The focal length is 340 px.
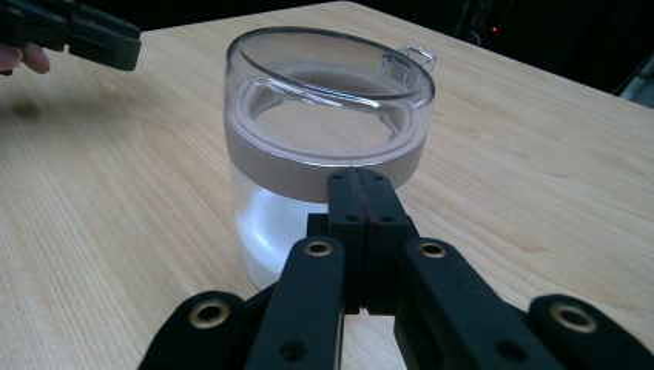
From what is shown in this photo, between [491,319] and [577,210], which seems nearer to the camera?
[491,319]

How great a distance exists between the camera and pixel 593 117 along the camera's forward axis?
35.7 cm

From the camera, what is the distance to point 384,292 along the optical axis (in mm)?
81

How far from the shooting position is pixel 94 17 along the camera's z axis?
0.791 ft

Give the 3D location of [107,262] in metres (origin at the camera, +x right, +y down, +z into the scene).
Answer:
(-0.113, 0.040, 0.172)

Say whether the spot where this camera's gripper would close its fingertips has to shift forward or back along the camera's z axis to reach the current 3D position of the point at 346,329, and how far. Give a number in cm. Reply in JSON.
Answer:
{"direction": "forward", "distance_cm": 4.6}

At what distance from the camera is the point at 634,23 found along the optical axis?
4.057 ft

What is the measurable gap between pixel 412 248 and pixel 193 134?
232 mm

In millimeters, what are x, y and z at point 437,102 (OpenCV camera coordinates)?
(115, -85, 347)

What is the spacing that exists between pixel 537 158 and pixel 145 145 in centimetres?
31.8

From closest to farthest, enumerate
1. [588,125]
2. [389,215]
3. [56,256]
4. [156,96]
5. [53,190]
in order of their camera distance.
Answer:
[389,215], [56,256], [53,190], [156,96], [588,125]

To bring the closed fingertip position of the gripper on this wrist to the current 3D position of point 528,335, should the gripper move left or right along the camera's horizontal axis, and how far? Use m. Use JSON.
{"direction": "right", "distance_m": 0.021}

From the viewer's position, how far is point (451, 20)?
143.3 cm

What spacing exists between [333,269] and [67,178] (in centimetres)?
22.5

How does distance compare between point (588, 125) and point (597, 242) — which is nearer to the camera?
point (597, 242)

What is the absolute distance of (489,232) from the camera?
216mm

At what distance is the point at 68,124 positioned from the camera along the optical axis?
10.13 inches

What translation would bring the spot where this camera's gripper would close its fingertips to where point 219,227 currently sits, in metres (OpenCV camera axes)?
(-0.071, 0.018, 0.085)

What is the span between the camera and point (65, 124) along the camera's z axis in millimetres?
257

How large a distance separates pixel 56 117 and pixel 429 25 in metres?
1.486

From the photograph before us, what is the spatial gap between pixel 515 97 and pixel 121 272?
404 mm

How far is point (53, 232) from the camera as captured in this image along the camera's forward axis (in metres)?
0.183

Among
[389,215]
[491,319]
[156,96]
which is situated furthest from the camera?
[156,96]

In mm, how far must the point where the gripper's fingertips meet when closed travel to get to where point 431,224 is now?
121

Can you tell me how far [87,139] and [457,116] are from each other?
0.318 metres

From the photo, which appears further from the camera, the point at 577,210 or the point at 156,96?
the point at 156,96

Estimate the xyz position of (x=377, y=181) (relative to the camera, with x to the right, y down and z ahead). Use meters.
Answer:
(0.016, -0.001, 0.106)
